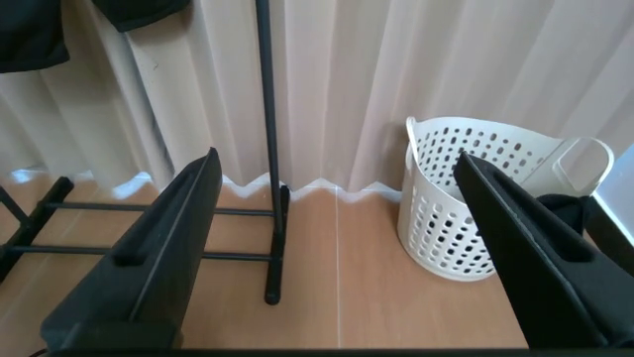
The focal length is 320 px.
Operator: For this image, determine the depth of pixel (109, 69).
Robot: 85.0 centimeters
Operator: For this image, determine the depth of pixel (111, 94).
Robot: 92.5 centimeters
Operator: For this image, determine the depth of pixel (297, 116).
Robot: 90.3 centimeters
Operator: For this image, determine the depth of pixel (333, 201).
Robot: 113.0 centimeters
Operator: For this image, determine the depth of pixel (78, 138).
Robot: 95.0 centimeters
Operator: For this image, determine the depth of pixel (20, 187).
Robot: 112.4 centimeters
